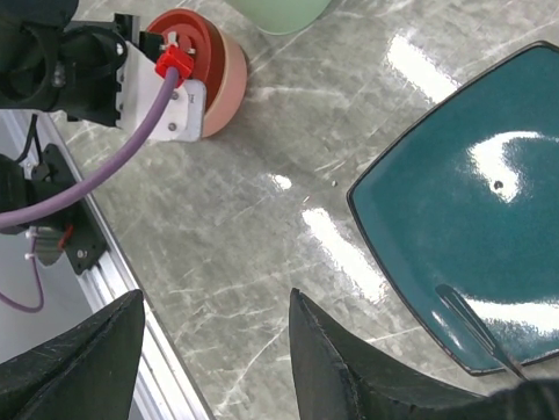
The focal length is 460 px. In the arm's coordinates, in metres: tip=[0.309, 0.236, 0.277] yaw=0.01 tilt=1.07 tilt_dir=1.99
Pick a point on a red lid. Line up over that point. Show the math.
Red lid: at (196, 33)
Where the gripper would land: (418, 286)
Error right in the picture ≈ -0.185 m
Error up in the picture ≈ 0.239 m
Picture right, in the arm's axes = (cos(yaw), sin(yaw)) = (cos(0.01), sin(0.01)) = (1.000, 0.010)
Picture up, in the arm's axes = (-sin(yaw), cos(yaw)) = (-0.010, 1.000)
Move = error right · picture right + error up · picture up = -0.185 · (1.000, 0.010) + 0.239 · (-0.010, 1.000) = (-0.187, 0.237) m
Goal = tip + move = (0.309, 0.236) + (-0.187, 0.237) = (0.122, 0.473) m
Distance to move = √((-0.187)² + 0.237²) = 0.302 m
Already lined up (within 0.02 m)? 0.302 ≥ 0.02, so no
